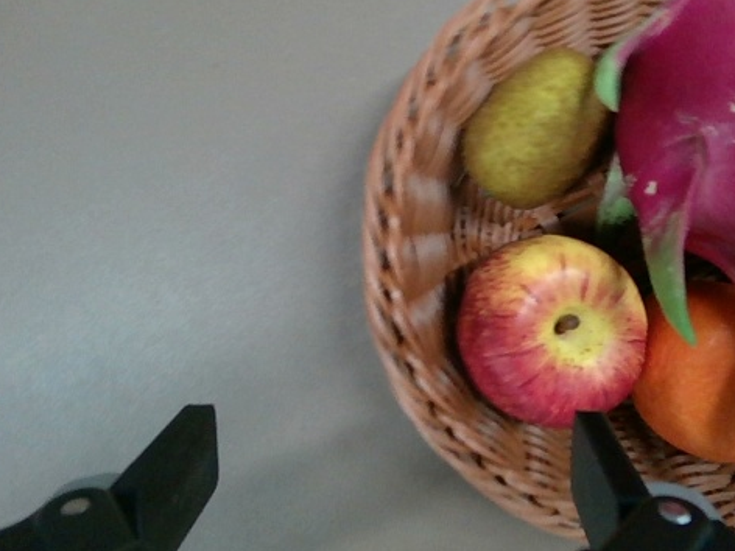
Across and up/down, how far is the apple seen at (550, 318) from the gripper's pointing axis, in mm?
Aligning the claw with the apple seen at (550, 318) in the gripper's own frame takes 52 millimetres right and 22 millimetres up.

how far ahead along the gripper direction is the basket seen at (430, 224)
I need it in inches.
The fingertips would draw even with the basket seen at (430, 224) after a forward move of 4 inches.

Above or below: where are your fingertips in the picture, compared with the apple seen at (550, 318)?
In the picture, the fingertips are below the apple seen at (550, 318).

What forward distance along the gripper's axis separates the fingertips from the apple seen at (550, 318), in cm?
The axial distance from the jaws to the apple seen at (550, 318) is 5 centimetres.

